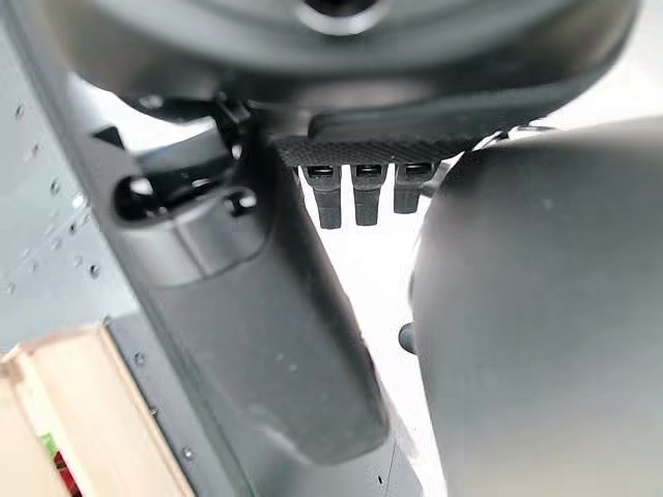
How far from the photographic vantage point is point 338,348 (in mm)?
83

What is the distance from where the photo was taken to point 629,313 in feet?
0.121

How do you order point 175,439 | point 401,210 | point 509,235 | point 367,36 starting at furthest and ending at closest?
1. point 175,439
2. point 401,210
3. point 509,235
4. point 367,36

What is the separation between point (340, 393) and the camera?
0.296 ft

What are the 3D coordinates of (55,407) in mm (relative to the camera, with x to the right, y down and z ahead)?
(-215, 118, 243)

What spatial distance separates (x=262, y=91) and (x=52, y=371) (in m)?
0.312

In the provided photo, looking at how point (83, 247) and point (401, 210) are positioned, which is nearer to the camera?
point (401, 210)

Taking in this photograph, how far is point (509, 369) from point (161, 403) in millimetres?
329

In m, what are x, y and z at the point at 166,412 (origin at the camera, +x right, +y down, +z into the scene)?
(-0.153, 0.144, 0.291)

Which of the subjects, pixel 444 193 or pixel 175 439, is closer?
pixel 444 193

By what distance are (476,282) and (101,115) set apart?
0.071 meters

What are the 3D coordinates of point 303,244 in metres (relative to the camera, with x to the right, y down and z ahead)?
(-0.006, -0.003, 0.070)

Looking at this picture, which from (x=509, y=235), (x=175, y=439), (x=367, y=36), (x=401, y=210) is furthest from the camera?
(x=175, y=439)

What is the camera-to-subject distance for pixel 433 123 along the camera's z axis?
64 millimetres

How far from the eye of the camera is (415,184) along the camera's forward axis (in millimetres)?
128

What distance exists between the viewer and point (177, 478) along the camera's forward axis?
27.0cm

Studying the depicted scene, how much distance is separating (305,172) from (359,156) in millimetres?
33

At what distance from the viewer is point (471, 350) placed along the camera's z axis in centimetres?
5.4

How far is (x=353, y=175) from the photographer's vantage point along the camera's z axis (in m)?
0.124

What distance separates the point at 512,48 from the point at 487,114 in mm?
15

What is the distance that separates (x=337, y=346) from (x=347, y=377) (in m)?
0.012

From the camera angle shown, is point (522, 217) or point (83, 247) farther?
point (83, 247)

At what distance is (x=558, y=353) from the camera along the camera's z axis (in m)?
0.042
